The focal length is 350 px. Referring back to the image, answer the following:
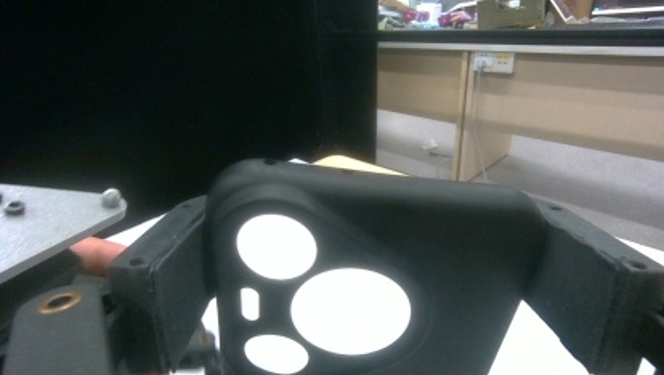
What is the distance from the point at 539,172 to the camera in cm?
186.9

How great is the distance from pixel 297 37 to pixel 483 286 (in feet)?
5.016

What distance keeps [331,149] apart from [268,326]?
157.0 centimetres

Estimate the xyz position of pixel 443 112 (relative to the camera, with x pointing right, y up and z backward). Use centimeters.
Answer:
(55.3, 37.1, -173.1)

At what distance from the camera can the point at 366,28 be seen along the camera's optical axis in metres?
1.322

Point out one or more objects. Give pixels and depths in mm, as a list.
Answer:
- black phone case (369, 268): 81 mm

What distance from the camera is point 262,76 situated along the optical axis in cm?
137.7

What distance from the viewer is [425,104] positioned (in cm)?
178.5

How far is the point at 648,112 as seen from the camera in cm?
119.2

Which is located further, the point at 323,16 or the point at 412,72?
the point at 412,72

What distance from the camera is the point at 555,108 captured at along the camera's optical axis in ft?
4.524

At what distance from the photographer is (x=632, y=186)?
167.7cm

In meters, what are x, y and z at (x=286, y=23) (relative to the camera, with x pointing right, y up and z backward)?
(-0.184, 0.661, -1.397)

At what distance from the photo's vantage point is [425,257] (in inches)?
3.21

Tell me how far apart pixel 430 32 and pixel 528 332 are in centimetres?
106.2

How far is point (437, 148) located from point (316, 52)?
1.158 meters

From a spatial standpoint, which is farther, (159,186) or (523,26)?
(523,26)

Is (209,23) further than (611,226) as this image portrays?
No
